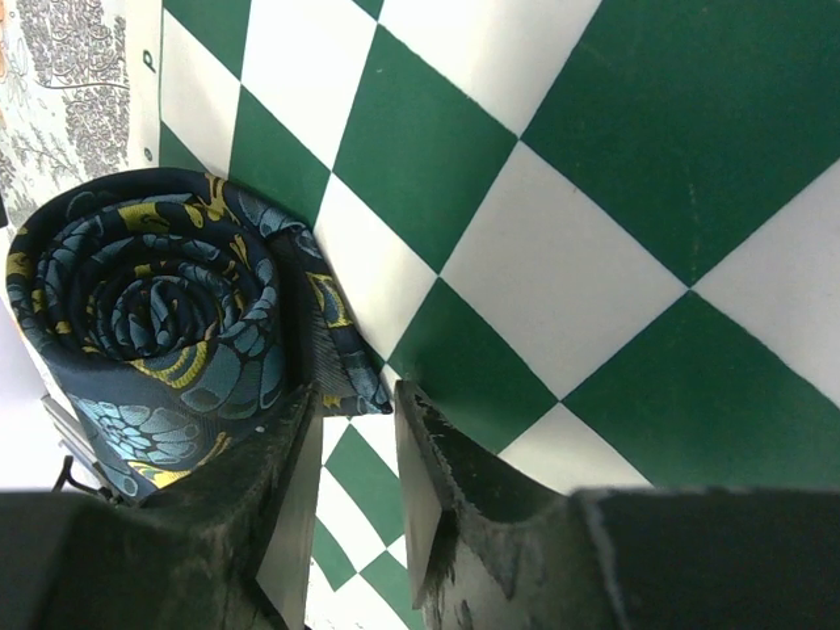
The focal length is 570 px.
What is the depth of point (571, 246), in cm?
9.9
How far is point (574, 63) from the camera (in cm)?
8.6
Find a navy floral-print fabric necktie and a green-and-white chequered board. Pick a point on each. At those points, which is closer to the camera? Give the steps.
Navy floral-print fabric necktie: pixel (152, 256), depth ≈ 17.0 cm
Green-and-white chequered board: pixel (597, 180), depth ≈ 9.1 cm
Depths: 9.1 < 17.0
Closer: green-and-white chequered board
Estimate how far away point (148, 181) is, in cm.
16.9
